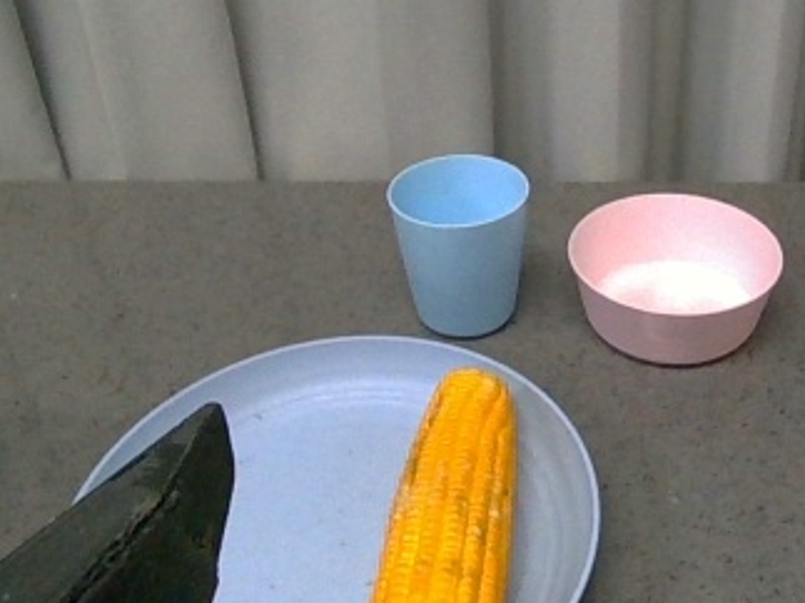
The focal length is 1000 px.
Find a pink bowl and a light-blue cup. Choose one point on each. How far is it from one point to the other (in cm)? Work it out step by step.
Pink bowl: at (679, 270), depth ≈ 60.6 cm
Light-blue cup: at (457, 205), depth ≈ 57.8 cm
Offset across the image ≈ 13.8 cm
Depth offset = 60.6 - 57.8 = 2.8 cm
Total distance = √(offset across the image² + depth offset²) = √(13.8² + 2.8²) = 14.1 cm
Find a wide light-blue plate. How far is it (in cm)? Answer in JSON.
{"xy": [325, 412], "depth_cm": 50.0}
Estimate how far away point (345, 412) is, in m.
0.500
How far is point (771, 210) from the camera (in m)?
0.686
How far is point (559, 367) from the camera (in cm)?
54.1
